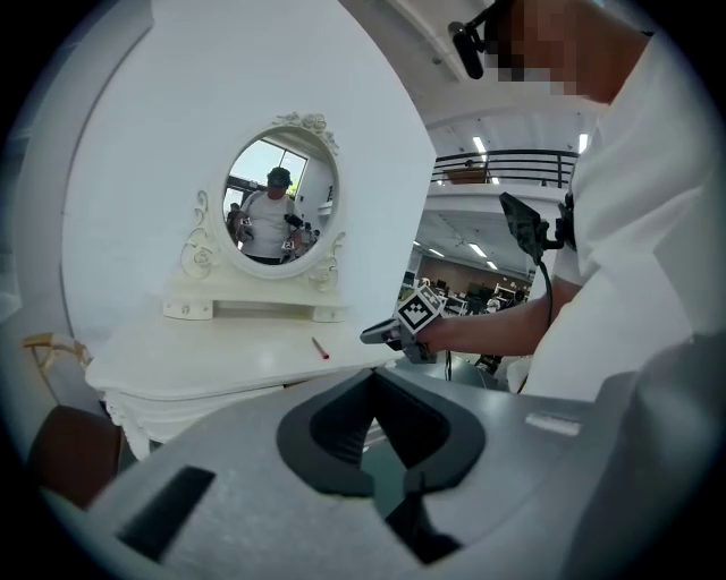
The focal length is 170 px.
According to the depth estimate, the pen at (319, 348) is fifty-five centimetres from the camera.
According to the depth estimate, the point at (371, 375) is ten centimetres from the camera.
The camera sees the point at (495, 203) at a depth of two hundred thirty-one centimetres.
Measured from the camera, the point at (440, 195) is three hundred eleven centimetres away.
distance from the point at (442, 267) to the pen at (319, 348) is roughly five hundred ninety-five centimetres
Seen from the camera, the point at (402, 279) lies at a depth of one hundred twenty-eight centimetres.
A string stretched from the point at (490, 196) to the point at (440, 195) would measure one hundred three centimetres.
